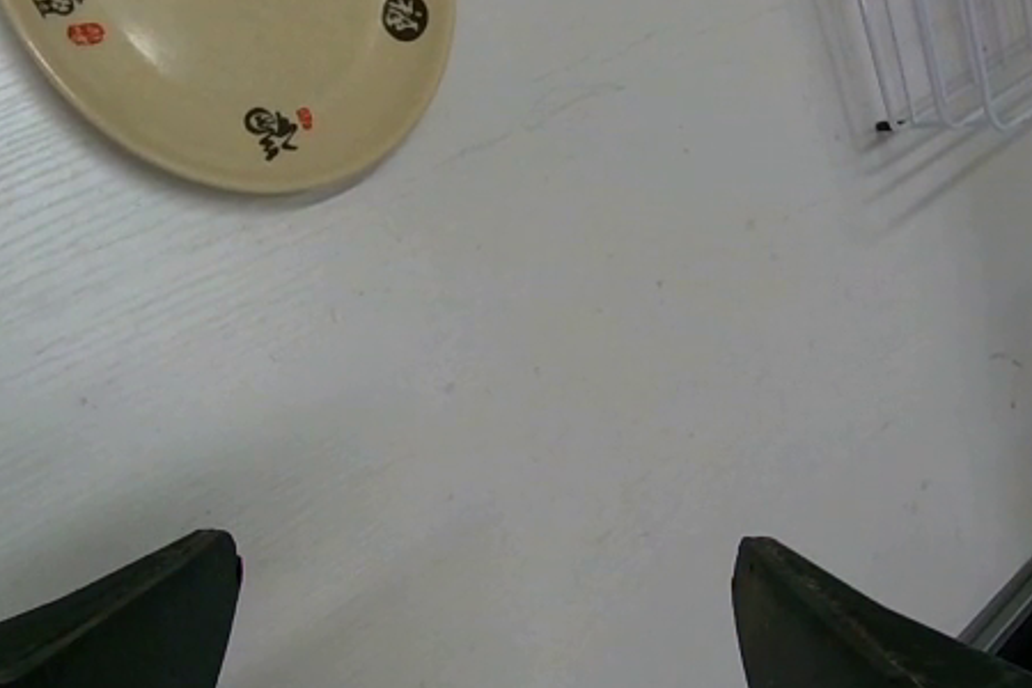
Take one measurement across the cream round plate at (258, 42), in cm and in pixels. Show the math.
Physical size ≈ 14.0 cm
Edges: (26, 43), (450, 43)
Size in the image = 450 - 26 = 424 px
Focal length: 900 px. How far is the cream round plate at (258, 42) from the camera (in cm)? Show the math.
Depth = focal length · physical size / size in the image = 900 · 14.0 / 424 = 29.7 cm
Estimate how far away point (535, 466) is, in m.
0.382
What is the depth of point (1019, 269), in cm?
55.8
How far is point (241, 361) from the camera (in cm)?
31.4
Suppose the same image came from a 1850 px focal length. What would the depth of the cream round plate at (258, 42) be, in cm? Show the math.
Depth = focal length · physical size / size in the image = 1850 · 14.0 / 424 = 61.1 cm
